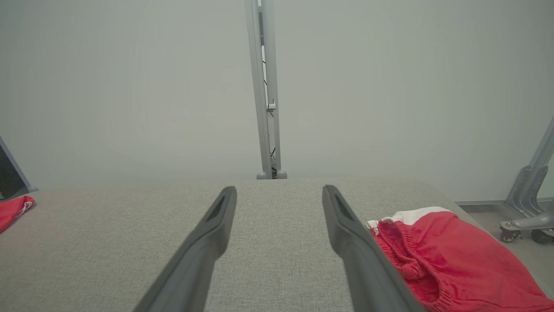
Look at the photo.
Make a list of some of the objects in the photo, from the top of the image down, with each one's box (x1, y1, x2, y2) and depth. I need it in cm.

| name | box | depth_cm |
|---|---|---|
| grey metal stand | [244, 0, 287, 179] | 60.0 |
| red cloth | [367, 207, 554, 312] | 23.3 |
| black caster wheel | [500, 231, 517, 243] | 74.1 |

